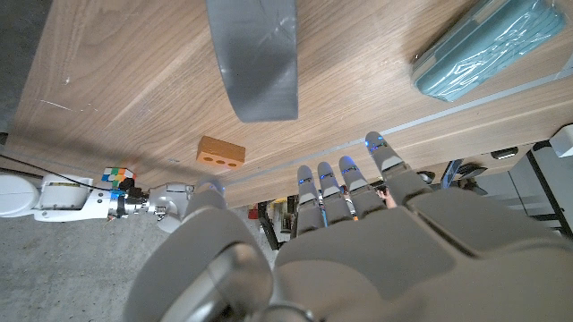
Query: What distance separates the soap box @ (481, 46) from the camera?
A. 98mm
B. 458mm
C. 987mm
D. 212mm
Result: D. 212mm
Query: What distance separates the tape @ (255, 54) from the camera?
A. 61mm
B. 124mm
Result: B. 124mm
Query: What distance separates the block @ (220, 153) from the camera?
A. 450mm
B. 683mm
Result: A. 450mm
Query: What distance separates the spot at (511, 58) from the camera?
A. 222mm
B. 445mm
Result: A. 222mm
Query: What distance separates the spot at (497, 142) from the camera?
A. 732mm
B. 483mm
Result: B. 483mm
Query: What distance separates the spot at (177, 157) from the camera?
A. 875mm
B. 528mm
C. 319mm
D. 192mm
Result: B. 528mm
